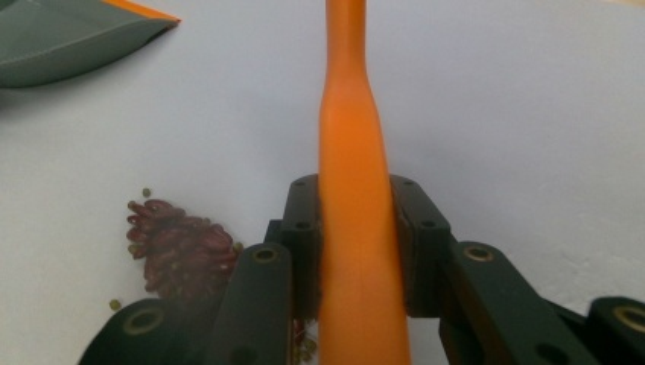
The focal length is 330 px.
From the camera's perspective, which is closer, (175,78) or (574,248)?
(574,248)

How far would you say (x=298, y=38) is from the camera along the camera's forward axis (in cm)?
25.6

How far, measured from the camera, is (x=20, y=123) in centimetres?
22.4

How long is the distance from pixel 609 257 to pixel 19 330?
0.891 feet

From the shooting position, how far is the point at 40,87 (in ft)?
0.799

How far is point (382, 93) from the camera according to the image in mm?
217

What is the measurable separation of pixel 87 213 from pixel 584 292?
249mm

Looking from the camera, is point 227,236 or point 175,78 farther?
point 175,78

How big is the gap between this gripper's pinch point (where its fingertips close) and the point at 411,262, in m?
0.042

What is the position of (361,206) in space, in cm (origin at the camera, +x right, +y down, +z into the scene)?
(1.0, 0.6, 8.2)

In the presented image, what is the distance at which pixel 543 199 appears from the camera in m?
0.169

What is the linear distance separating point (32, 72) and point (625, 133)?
377 millimetres

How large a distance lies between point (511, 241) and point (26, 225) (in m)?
0.254

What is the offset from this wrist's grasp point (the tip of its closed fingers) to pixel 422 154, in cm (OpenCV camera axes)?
(4.8, -2.2, 7.6)

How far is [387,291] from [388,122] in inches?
5.75

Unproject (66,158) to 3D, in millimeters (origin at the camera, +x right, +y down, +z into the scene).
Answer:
(-159, -14, 204)

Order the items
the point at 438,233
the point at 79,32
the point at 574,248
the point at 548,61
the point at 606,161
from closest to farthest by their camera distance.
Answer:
the point at 438,233, the point at 574,248, the point at 606,161, the point at 548,61, the point at 79,32

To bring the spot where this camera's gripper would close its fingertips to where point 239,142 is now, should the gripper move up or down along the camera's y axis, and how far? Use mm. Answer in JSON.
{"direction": "up", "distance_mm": 31}

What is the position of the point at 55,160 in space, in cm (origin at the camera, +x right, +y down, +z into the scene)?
(-16.6, -1.3, 20.4)

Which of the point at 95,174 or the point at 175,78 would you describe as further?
the point at 175,78

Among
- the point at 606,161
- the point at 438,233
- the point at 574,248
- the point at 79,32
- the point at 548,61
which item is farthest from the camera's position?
the point at 79,32

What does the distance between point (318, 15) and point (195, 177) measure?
0.171 m

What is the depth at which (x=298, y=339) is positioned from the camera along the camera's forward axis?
0.128 m

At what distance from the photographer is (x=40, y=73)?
0.750ft

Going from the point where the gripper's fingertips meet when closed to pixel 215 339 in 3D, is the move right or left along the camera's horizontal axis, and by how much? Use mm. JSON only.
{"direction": "left", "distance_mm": 25}

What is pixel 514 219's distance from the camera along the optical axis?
0.164m

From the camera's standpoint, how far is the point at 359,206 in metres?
0.082
